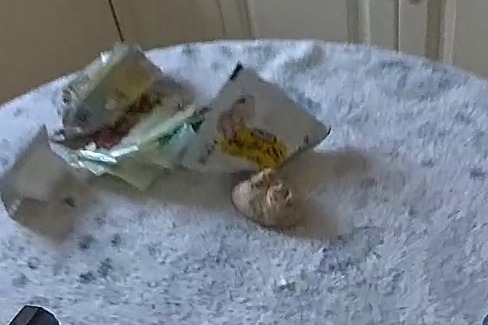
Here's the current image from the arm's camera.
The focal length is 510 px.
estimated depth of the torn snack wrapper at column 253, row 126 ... 9.9 inches
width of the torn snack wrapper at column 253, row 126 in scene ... 1.8 inches
